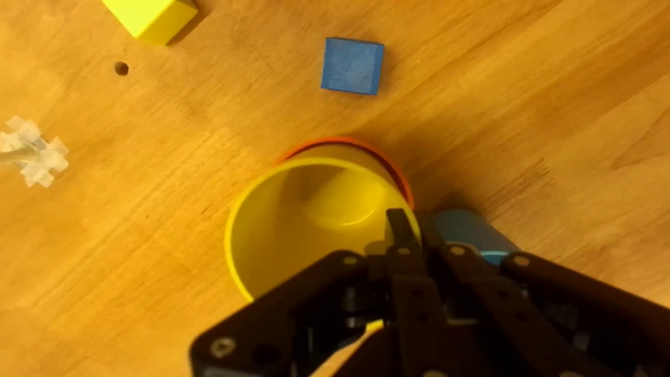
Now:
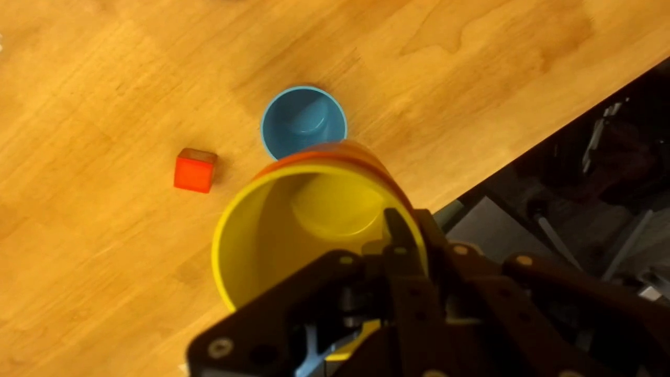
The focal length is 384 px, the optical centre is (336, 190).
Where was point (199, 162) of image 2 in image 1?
hidden
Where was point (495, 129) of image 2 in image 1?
out of view
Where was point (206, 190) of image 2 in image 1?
hidden
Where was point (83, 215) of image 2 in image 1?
[151, 358]
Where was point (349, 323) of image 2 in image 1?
on the gripper
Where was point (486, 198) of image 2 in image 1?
hidden
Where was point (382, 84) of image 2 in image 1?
[577, 207]
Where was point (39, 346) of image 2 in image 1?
out of view
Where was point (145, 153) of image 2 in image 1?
[231, 289]
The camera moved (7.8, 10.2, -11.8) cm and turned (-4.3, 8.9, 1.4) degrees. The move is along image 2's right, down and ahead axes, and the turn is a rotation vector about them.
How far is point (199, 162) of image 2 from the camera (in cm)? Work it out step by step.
Match in image 1: hidden, so can't triangulate
Depth ≈ 40.4 cm
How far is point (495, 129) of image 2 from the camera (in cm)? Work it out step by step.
Match in image 1: out of view, so can't triangulate
Depth ≈ 44.9 cm
